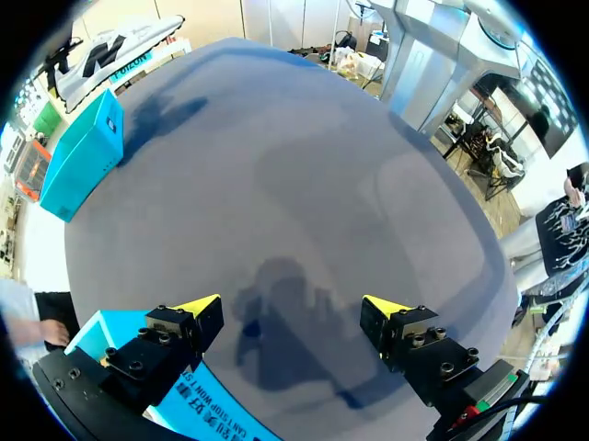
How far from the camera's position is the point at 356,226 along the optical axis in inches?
11.42

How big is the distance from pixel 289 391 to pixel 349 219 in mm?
281

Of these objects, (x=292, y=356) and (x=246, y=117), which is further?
(x=246, y=117)

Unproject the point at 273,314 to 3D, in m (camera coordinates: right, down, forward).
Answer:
(-0.026, 0.123, 0.245)

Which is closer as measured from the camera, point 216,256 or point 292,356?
point 292,356

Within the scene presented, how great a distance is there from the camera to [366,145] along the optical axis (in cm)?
34.7

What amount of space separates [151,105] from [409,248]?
0.80 m

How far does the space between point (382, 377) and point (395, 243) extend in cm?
22.0

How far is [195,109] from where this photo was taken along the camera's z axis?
0.39 meters

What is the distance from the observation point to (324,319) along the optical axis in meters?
0.24

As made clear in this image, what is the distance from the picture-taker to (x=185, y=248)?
27.2 cm

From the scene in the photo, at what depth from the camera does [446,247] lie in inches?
11.02

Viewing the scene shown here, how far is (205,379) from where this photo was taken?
18.4 centimetres

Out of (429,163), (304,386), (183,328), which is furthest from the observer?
(429,163)

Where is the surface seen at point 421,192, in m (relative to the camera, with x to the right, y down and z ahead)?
(0.252, -0.064, 0.316)

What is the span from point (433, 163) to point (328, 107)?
0.28 metres

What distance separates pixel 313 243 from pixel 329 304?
0.301 feet

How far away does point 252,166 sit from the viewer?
0.32 meters

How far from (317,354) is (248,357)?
0.313ft

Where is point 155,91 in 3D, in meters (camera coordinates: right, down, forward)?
(-0.510, -0.495, 0.451)

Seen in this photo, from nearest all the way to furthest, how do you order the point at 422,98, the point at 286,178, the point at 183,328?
1. the point at 183,328
2. the point at 286,178
3. the point at 422,98

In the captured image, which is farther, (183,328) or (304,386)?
(304,386)

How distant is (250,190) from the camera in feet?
1.01
